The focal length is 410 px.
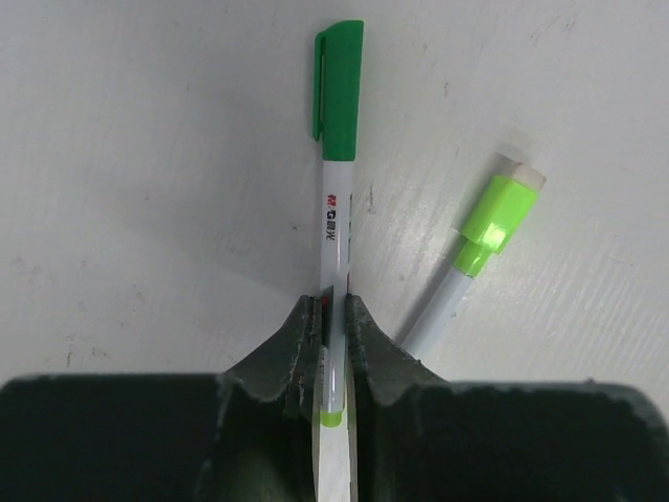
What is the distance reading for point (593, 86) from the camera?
0.138 metres

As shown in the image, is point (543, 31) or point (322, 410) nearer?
point (543, 31)

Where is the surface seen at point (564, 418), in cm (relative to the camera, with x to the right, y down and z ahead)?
(1.8, 1.3, 3.2)

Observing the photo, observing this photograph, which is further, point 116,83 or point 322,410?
point 322,410

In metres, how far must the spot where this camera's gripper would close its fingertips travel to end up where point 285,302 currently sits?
0.018

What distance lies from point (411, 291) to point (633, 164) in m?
0.092

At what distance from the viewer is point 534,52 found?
0.442ft

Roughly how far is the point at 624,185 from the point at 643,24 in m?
0.053

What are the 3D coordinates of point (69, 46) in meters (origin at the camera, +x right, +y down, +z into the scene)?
(-0.084, -0.066, 0.128)

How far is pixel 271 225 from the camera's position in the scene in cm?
14.5

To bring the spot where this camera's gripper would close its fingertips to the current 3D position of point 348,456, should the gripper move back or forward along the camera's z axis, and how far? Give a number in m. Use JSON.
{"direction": "forward", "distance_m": 0.021}

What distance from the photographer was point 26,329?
150mm

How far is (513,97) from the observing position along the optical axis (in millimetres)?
138

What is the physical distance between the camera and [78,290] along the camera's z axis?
14.7 cm

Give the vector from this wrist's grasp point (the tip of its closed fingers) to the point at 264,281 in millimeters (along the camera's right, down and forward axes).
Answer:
(-26, -8, 0)

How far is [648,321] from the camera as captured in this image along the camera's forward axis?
6.35 inches

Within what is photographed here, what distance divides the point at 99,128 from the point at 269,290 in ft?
0.257

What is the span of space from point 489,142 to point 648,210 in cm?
6.7

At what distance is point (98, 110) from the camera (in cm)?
13.3

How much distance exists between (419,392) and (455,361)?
0.437 ft

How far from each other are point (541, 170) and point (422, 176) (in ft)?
0.141

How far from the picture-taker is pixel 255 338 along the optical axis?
155 millimetres

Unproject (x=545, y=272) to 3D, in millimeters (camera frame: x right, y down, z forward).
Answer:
(79, 7, 154)

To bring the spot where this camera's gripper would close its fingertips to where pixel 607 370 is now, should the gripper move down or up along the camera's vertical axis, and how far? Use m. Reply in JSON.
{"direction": "down", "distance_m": 0.029}
